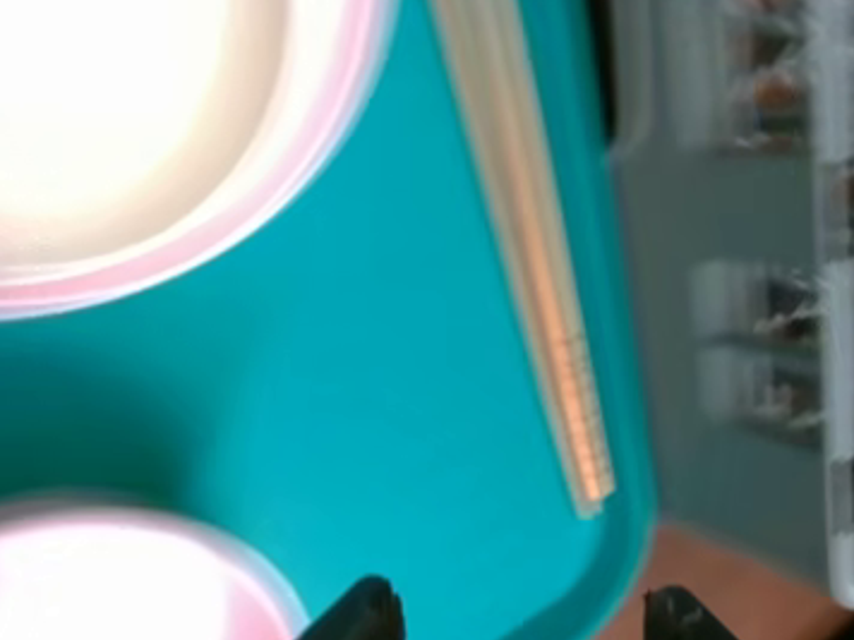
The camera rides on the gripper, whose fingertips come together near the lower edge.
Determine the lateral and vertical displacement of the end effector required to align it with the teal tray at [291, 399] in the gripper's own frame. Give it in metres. left 0.071; down 0.049
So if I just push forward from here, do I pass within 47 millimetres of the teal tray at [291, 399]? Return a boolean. false
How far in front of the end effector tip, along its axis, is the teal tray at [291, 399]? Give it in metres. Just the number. 0.135
